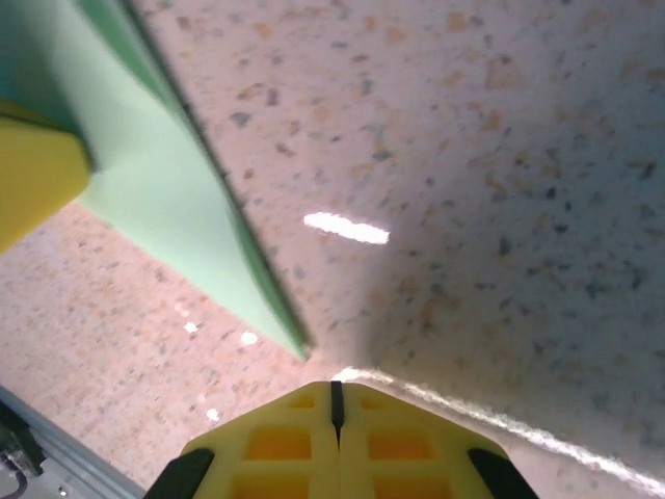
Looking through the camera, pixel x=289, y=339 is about 10.8 cm away.
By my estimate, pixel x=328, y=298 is 9.5 cm from the camera.
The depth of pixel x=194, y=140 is 9.3 cm.
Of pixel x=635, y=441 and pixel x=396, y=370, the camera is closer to pixel x=635, y=441.
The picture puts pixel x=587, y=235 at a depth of 6.2 cm.
